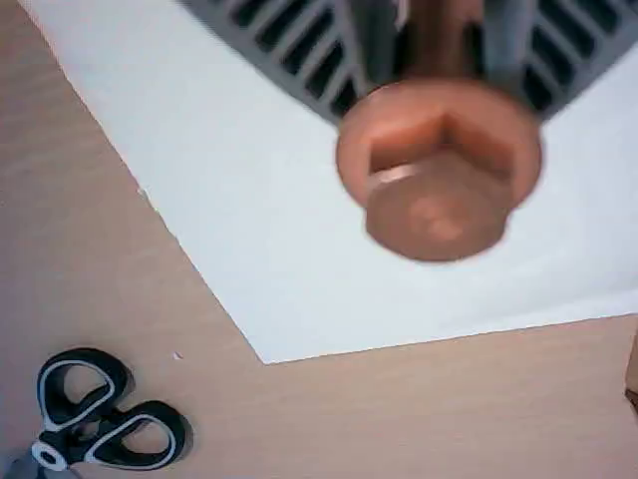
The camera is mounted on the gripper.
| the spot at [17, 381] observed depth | 9.4 inches |
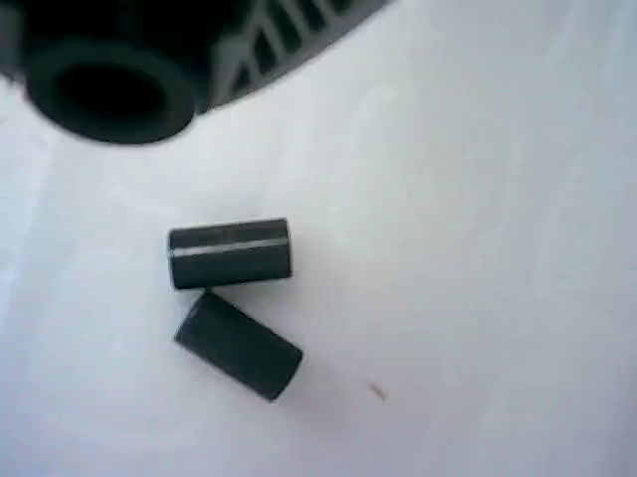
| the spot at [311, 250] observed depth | 12.4 inches |
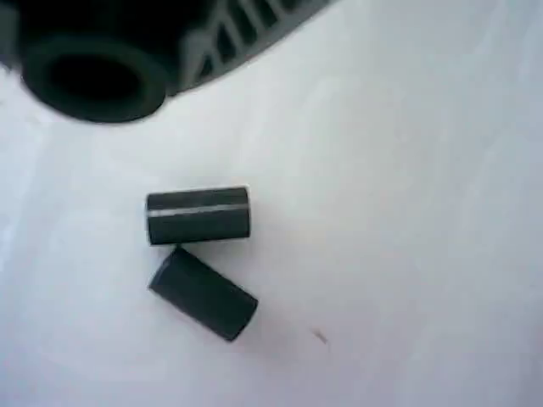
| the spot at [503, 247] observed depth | 12.4 inches |
